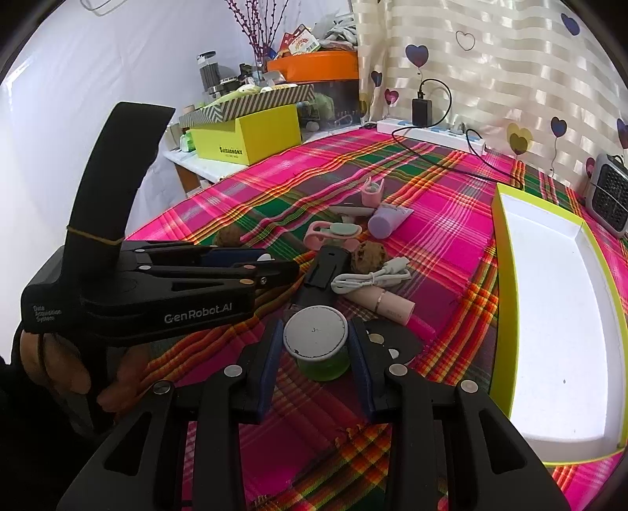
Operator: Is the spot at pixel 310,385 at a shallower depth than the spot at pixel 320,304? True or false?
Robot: True.
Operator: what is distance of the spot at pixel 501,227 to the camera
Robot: Approximately 17.6 centimetres.
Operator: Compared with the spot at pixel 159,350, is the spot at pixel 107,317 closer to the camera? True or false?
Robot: True.
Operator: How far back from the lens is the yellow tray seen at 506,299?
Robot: Approximately 12.8 centimetres.
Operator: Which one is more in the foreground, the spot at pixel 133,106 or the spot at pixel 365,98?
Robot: The spot at pixel 133,106.
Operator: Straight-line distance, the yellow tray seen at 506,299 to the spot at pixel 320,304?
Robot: Approximately 13.4 centimetres.
